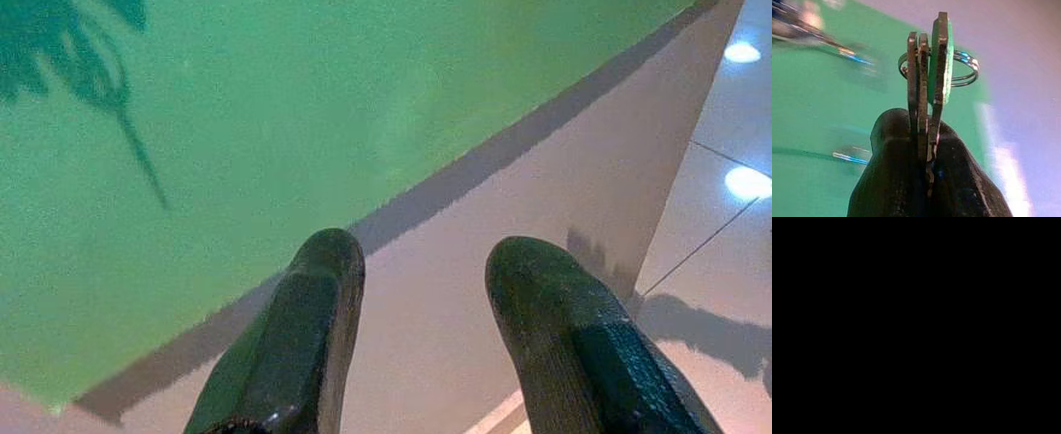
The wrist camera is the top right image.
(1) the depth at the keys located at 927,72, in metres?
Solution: 0.071 m
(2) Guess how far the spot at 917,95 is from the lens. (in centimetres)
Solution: 7.2 cm
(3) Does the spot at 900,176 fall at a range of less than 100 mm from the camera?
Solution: Yes
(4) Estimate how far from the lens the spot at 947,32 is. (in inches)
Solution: 2.8 in
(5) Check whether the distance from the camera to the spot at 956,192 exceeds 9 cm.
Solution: No
